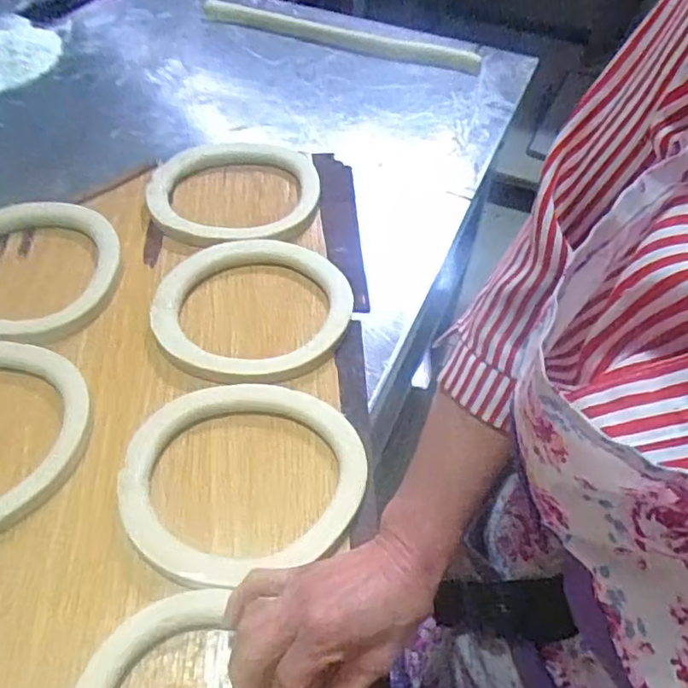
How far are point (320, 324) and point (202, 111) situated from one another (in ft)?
1.491

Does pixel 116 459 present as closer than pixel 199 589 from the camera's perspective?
No

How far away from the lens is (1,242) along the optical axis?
667 millimetres

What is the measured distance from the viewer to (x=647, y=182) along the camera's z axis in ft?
0.639

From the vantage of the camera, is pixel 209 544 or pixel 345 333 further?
pixel 345 333

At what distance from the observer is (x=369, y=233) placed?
1.022 metres

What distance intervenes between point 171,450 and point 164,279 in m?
0.206

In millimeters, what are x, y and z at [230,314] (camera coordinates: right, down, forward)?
(-112, -29, 606)

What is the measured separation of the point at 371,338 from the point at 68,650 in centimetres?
35.3

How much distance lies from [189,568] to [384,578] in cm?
15.6

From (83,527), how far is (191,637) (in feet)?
0.419

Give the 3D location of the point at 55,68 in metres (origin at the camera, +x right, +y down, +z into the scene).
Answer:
(-0.432, -0.412, 0.916)

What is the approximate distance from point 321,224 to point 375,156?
0.875 feet

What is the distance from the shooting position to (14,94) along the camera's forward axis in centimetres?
83.6

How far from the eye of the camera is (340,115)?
886mm

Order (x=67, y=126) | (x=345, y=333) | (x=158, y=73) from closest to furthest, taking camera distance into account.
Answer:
(x=345, y=333) → (x=67, y=126) → (x=158, y=73)

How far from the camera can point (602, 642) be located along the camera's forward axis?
239mm

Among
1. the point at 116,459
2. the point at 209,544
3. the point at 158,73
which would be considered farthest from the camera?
the point at 158,73

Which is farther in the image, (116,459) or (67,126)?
(67,126)

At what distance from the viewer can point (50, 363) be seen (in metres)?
0.551

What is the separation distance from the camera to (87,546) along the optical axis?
0.463 meters

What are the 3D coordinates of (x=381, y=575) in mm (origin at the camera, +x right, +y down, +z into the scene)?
(23, 139, 367)

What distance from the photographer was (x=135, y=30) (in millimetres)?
980
